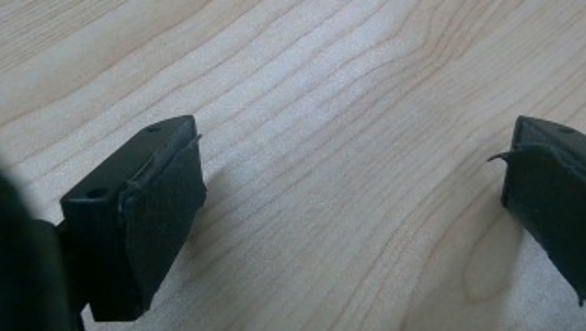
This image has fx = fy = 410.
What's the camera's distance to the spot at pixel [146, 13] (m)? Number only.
0.130
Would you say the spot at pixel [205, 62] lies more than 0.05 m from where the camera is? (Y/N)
Y
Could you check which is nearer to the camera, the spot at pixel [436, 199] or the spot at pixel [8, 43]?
spot at pixel [436, 199]
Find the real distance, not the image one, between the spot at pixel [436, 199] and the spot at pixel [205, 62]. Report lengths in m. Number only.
0.076
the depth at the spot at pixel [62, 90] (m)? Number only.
0.120
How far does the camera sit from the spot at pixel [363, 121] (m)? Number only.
0.109
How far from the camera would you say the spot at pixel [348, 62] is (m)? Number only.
0.118
